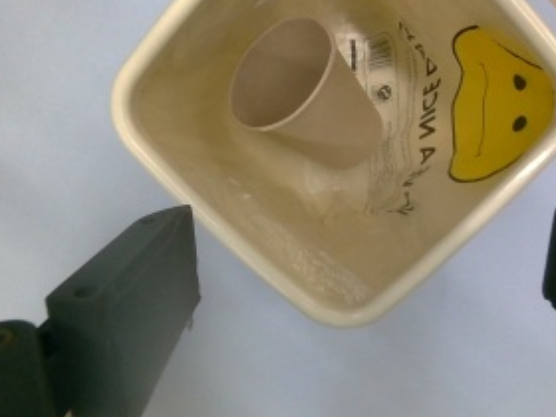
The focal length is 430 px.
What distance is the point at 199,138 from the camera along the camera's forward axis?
25.4 cm

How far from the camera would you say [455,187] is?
207 mm

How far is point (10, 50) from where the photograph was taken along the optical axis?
0.34 metres

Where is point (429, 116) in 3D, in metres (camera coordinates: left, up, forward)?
(-0.095, 0.058, 0.258)

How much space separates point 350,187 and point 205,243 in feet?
0.41

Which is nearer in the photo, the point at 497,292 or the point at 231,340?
the point at 497,292

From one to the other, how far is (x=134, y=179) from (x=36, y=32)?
127 mm

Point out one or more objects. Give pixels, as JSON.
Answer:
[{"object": "brown paper cup", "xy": [302, 90]}]

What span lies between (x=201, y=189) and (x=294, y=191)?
0.382 ft

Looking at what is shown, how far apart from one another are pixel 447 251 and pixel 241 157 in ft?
0.52

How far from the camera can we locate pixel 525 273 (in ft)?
1.07

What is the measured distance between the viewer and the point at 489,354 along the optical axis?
34.1cm

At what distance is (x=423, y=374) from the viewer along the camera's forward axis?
0.35 metres

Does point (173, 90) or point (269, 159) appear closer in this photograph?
point (173, 90)

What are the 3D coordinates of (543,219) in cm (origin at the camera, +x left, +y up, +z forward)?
(-20.7, -0.9, 31.5)

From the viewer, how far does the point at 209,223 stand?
7.84 inches

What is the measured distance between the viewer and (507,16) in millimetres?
164

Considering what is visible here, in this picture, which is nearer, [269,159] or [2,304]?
[269,159]
